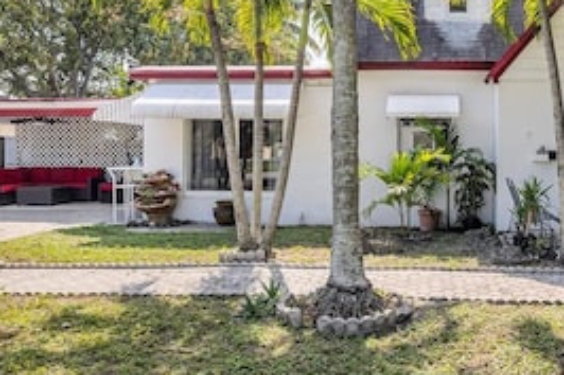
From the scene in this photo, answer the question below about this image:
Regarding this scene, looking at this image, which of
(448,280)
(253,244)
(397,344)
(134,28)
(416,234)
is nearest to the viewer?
(397,344)

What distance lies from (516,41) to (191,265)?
9.25 meters

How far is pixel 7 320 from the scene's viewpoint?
9.34 metres

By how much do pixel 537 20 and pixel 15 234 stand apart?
1467cm

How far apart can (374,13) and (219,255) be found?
6.03 m

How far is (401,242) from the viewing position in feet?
46.9

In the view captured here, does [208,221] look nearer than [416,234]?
No

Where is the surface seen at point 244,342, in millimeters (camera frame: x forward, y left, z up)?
(7804, 370, -1880)

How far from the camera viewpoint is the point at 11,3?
38.2 meters

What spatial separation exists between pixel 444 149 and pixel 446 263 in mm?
4817

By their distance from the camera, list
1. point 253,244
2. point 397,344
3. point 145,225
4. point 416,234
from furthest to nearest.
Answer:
1. point 145,225
2. point 416,234
3. point 253,244
4. point 397,344

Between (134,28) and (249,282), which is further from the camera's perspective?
(134,28)

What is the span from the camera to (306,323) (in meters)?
8.27

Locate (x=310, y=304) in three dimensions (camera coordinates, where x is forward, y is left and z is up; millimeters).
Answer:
(8552, -474, -1596)

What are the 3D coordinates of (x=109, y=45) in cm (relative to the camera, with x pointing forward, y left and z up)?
(4107, 1076, 940)

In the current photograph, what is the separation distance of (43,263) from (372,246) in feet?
21.9

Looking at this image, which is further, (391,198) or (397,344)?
(391,198)

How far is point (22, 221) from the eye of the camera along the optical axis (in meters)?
21.2

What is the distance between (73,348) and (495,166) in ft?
36.6

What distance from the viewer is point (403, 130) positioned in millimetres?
16838

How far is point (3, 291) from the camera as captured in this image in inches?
432

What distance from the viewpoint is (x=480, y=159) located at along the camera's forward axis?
15531mm

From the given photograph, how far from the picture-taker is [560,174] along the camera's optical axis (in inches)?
431
